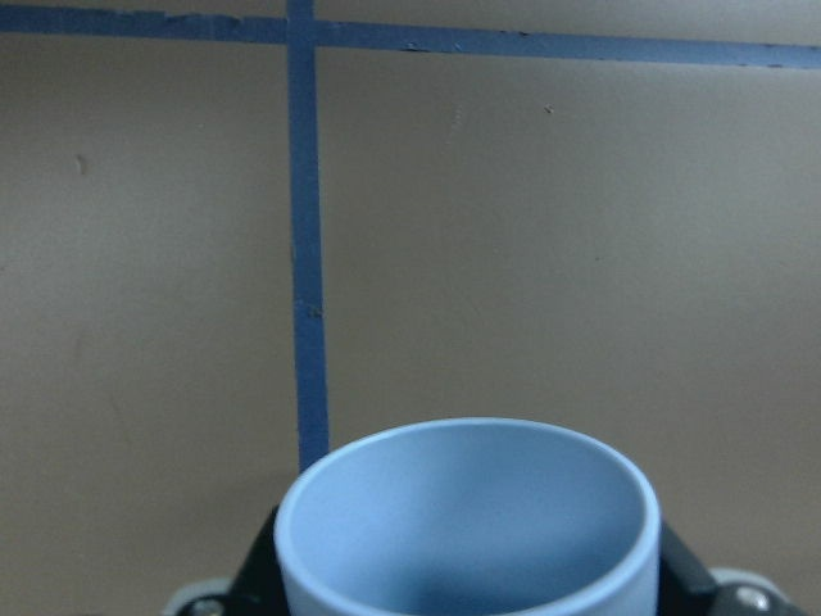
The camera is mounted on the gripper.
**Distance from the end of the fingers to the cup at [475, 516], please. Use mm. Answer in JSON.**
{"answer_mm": 5}

